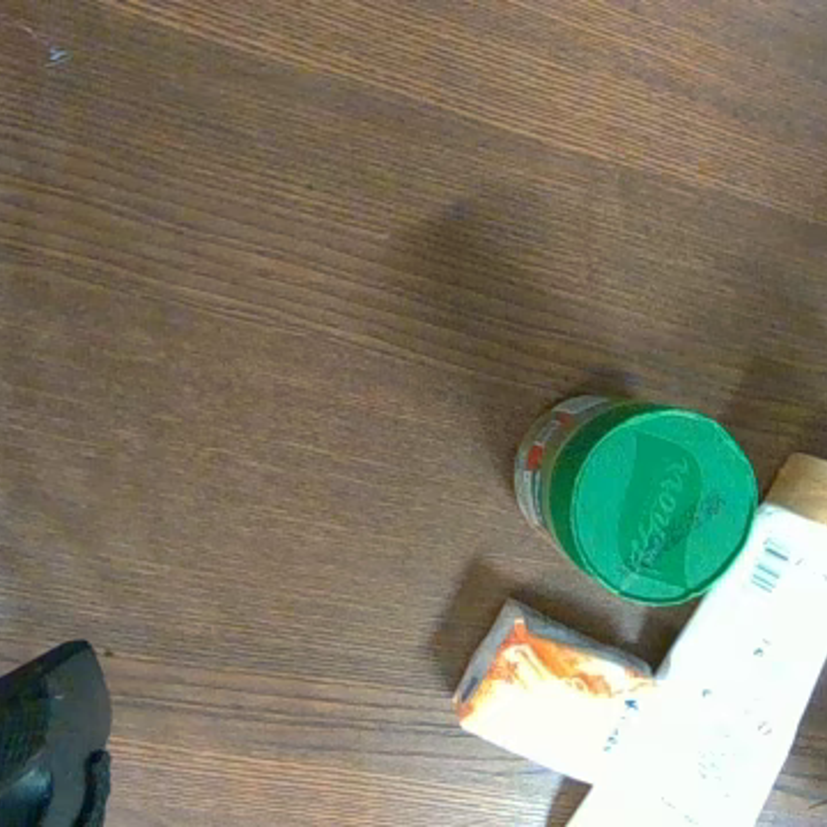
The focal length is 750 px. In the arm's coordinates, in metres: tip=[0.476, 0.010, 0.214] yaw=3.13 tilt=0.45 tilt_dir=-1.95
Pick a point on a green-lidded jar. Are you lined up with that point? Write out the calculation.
Green-lidded jar: at (632, 472)
Spot straight below the gripper: (386, 476)
Offset right in the picture ~ 0.075 m
Offset up in the picture ~ 0.011 m
Picture right, in the arm's axes = (cos(yaw), sin(yaw)) = (cos(3.13), sin(3.13)) = (-1.000, 0.012)
Picture up, in the arm's axes = (-sin(yaw), cos(yaw)) = (-0.012, -1.000)
Move = offset right * picture right + offset up * picture up = 0.075 * (-1.000, 0.012) + 0.011 * (-0.012, -1.000) = (-0.075, -0.010) m
Goal = tip + move = (0.476, 0.010) + (-0.075, -0.010) = (0.401, 0.000) m
Distance to move = sqrt((-0.075)**2 + (-0.010)**2) = 0.076 m
Lined up (within 0.02 m)? 0.076 >= 0.02, so no
